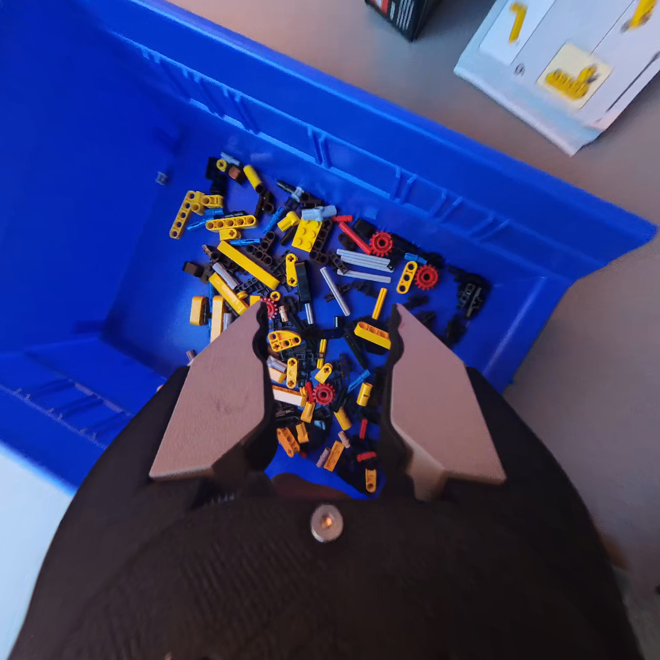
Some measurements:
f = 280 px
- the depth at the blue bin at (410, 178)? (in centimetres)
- 12.7 cm or so.
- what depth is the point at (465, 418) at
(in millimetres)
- It's about 74 mm away.
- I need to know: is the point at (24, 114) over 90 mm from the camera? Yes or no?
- Yes
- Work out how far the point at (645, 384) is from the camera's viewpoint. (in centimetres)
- Estimated at 19.2 cm.
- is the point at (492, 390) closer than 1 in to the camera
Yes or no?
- No
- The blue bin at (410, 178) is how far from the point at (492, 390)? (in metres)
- It's about 0.099 m.
